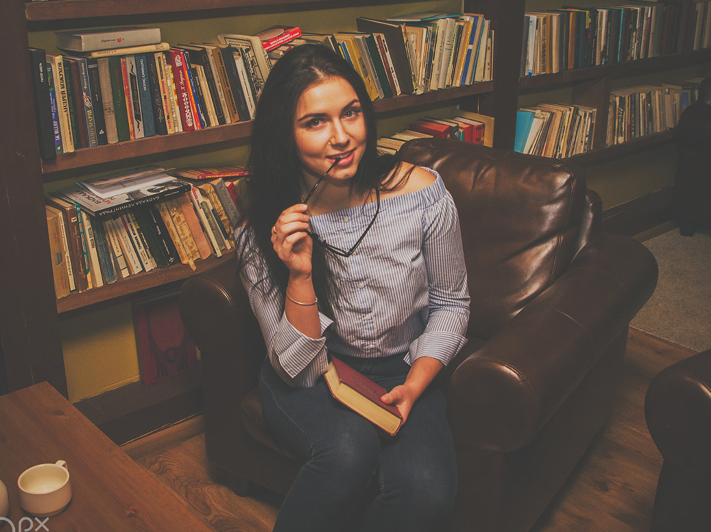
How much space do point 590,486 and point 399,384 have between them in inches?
29.9

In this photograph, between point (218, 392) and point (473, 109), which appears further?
point (473, 109)

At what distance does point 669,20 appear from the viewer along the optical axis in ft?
11.9

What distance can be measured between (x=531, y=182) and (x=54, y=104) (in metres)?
1.22

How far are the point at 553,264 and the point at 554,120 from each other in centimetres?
158

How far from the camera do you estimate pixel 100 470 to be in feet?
4.42

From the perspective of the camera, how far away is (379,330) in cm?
164

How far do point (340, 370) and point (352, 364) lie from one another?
0.15 metres

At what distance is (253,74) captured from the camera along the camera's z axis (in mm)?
2187

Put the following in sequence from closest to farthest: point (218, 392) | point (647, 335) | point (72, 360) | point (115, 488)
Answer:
point (115, 488) → point (218, 392) → point (72, 360) → point (647, 335)

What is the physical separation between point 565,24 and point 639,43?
2.11ft

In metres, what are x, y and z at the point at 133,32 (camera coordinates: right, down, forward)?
(-0.59, -0.62, 1.98)

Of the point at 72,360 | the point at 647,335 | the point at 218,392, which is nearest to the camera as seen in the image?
the point at 218,392

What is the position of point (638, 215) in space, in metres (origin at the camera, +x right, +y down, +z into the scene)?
(1.52, -0.27, 3.93)

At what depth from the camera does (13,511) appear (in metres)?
1.25

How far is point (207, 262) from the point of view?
229 cm

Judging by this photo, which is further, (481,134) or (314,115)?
(481,134)

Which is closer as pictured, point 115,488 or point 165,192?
point 115,488

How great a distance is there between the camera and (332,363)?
62.0 inches

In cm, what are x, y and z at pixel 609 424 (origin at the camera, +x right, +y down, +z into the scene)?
(80, 50, 231)

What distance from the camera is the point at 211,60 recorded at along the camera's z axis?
2.11m

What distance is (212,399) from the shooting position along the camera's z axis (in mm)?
1911

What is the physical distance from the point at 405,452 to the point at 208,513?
2.47 feet
